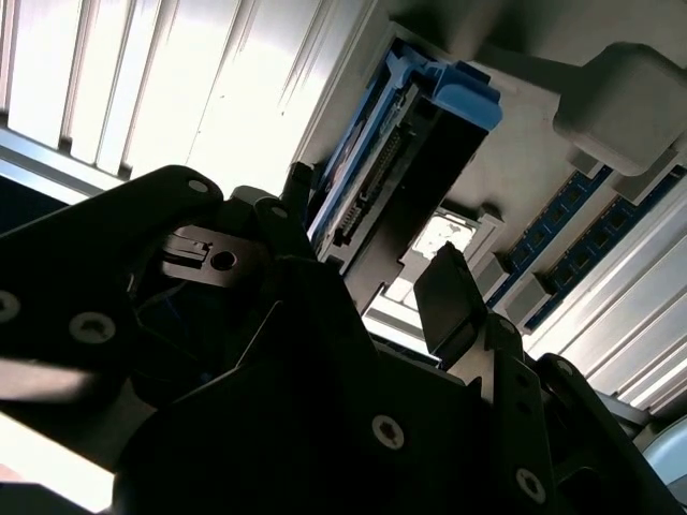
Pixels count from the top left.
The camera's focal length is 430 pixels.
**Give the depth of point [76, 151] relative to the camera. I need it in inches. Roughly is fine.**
11

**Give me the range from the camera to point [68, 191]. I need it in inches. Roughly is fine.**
11

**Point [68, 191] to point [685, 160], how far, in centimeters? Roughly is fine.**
39

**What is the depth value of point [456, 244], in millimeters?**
281

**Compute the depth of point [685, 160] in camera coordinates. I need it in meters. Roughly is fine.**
0.24

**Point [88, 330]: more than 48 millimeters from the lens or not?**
Yes.

